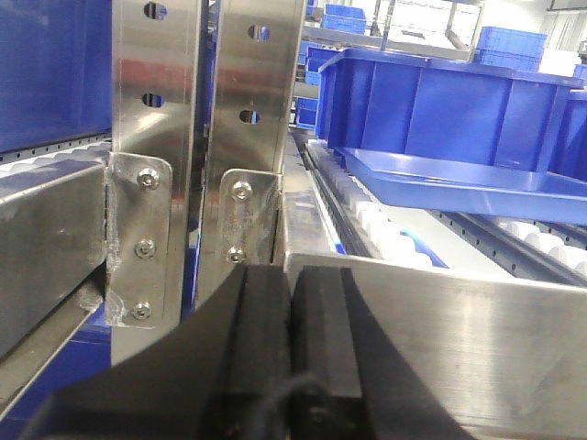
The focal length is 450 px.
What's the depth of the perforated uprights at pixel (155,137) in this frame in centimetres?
26.5 centimetres.

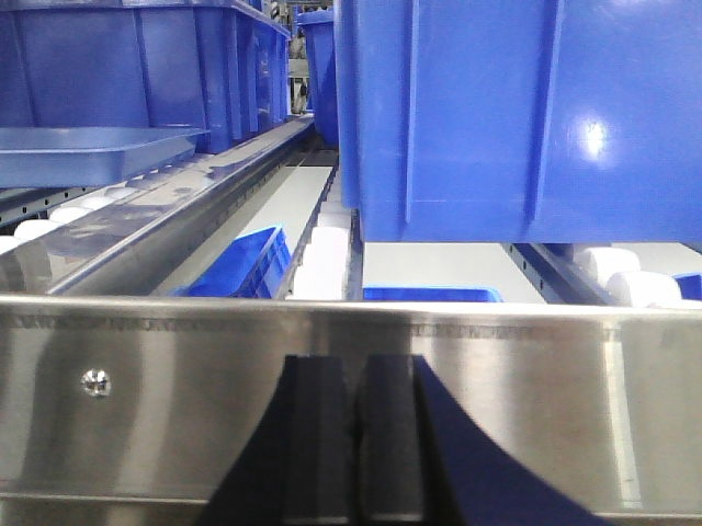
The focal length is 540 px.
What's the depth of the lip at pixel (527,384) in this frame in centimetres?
15.9 centimetres.

